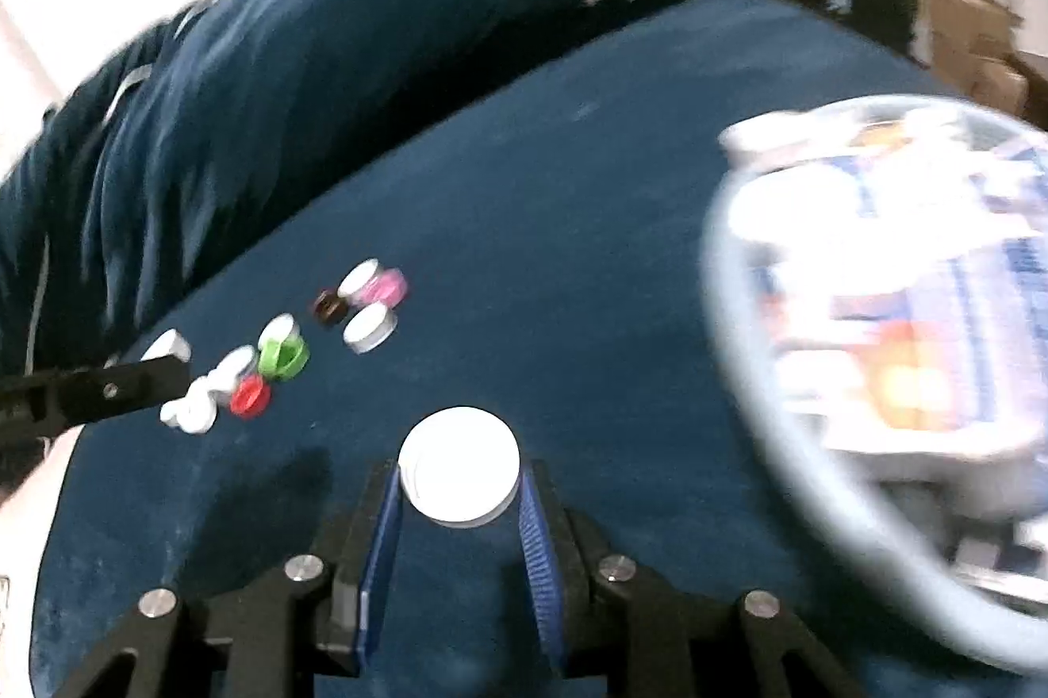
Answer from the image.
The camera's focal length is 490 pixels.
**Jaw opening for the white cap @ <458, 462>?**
~29 mm

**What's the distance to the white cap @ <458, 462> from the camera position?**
~115 mm

